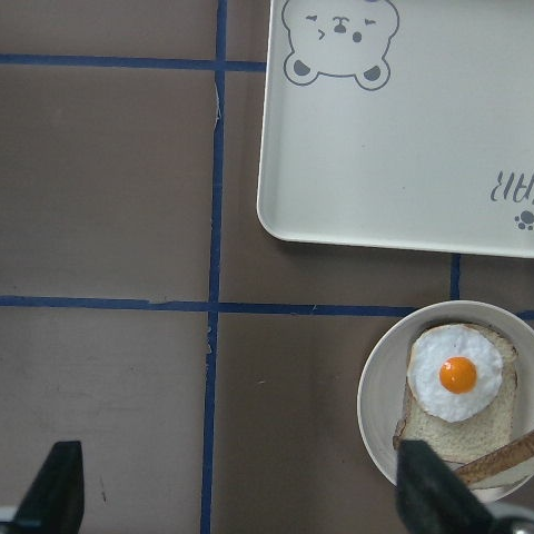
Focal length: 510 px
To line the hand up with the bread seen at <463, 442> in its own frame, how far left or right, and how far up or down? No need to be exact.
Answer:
Aligning the claw with the bread seen at <463, 442> in the gripper frame takes 247 mm right and 145 mm down.
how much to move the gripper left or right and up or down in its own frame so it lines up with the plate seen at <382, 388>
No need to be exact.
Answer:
Aligning the claw with the plate seen at <382, 388> in the gripper's frame takes 171 mm right and 97 mm down.
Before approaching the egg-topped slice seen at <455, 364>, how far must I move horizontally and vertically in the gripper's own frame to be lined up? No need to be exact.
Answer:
In the gripper frame, pointing the fingers straight at the egg-topped slice seen at <455, 364> calls for a shift of 231 mm right and 66 mm down.
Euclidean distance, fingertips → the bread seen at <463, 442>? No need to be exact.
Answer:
The bread seen at <463, 442> lies roughly 432 mm from the fingertips.
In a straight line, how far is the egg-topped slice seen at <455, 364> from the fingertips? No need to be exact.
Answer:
Distance from the claw tips to the egg-topped slice seen at <455, 364> is estimated at 397 mm.
